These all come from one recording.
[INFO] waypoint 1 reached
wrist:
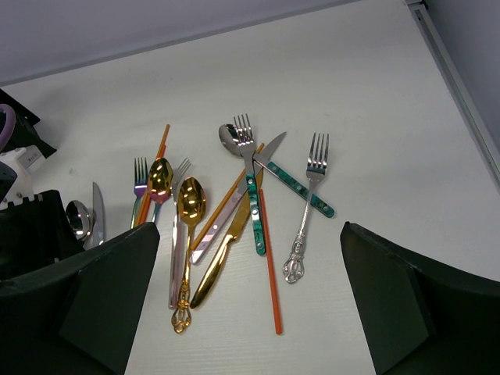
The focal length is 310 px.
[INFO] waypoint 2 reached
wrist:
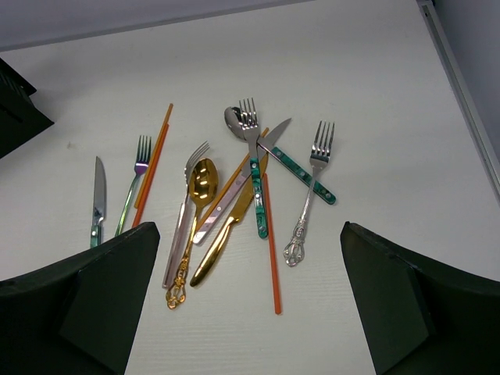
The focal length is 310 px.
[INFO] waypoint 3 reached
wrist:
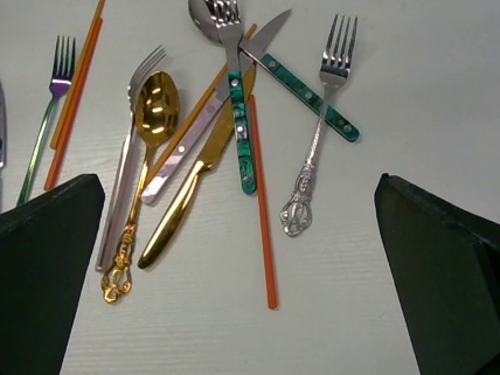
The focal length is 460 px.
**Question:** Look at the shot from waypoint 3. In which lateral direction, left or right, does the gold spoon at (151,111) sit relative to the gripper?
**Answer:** Left.

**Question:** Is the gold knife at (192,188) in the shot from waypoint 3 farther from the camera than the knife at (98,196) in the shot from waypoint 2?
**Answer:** No.

